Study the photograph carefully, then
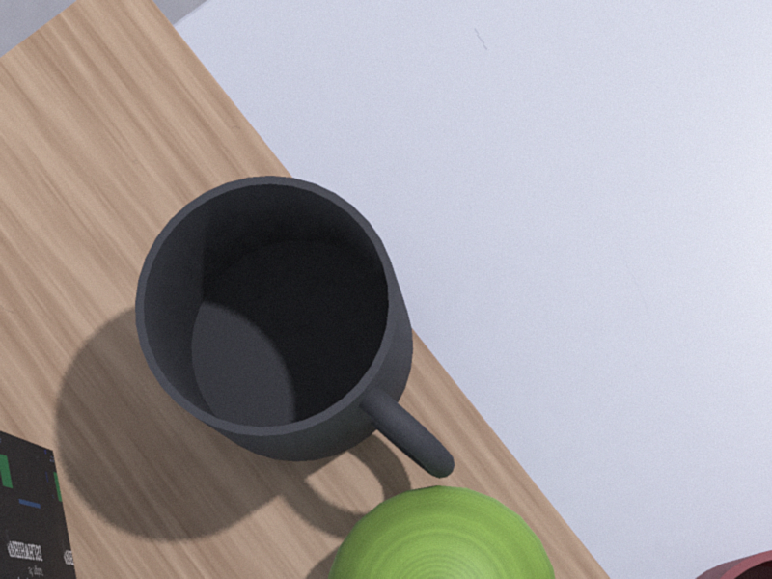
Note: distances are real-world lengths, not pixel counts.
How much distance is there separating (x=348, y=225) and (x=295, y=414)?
92 millimetres

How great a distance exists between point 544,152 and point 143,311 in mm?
186

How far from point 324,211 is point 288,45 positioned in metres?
0.11

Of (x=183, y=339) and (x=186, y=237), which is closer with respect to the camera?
(x=186, y=237)

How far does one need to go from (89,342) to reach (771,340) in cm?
26.7

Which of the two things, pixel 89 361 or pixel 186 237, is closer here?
pixel 186 237

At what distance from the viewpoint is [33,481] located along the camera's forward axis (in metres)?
0.64

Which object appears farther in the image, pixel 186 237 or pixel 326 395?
pixel 326 395

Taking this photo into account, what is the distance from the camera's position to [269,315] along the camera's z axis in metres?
0.68

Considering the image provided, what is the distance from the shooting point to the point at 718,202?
678 mm

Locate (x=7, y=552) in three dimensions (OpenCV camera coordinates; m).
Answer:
(-0.127, 0.088, 0.580)

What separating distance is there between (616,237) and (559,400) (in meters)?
0.07

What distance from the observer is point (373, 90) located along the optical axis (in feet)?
2.29

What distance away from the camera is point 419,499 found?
1.988ft

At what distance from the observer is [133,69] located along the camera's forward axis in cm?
70.5

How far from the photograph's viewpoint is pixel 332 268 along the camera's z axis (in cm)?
67.9

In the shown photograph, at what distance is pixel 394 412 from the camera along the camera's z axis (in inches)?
23.14

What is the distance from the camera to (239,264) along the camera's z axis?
2.238 ft

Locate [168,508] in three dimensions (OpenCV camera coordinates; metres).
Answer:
(-0.084, 0.085, 0.670)

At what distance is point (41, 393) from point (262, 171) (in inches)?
4.89

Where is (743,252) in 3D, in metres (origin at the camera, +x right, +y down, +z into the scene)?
(0.140, -0.014, 0.673)
